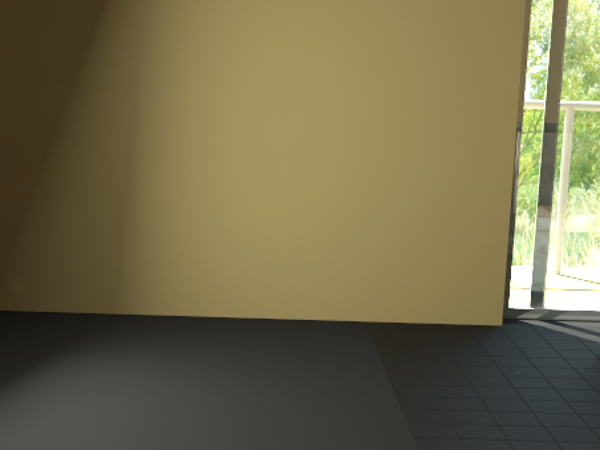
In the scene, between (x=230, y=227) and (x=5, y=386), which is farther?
(x=230, y=227)

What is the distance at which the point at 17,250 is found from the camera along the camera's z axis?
17.4 ft

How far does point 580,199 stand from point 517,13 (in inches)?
36.9

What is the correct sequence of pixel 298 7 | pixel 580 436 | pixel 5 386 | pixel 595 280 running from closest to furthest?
pixel 580 436 → pixel 5 386 → pixel 298 7 → pixel 595 280

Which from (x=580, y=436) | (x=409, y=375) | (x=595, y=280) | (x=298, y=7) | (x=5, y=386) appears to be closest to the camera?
(x=580, y=436)

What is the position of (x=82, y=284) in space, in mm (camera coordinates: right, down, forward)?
(-992, 273, 5347)

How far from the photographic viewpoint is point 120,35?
5.19 m

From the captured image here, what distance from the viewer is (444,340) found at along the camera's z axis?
5.13 meters

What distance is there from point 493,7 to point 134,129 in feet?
5.48

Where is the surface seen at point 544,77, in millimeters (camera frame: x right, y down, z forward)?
(1122, -674, 5471)

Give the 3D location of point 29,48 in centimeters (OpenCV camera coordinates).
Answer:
(-119, -78, 518)

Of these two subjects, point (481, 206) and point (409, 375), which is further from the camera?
point (481, 206)

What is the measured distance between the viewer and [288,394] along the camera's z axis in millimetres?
4210

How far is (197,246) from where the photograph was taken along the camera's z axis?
5.34 metres

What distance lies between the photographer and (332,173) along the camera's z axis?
532cm

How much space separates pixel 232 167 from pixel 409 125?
2.67ft

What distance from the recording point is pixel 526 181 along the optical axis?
5538 millimetres

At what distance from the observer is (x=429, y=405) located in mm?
4149

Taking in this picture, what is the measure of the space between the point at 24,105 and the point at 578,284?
2.70 m

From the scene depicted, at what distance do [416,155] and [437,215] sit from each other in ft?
0.95

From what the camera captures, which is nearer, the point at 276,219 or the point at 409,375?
the point at 409,375

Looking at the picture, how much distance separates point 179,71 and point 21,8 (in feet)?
2.42

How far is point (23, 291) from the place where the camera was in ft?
17.5
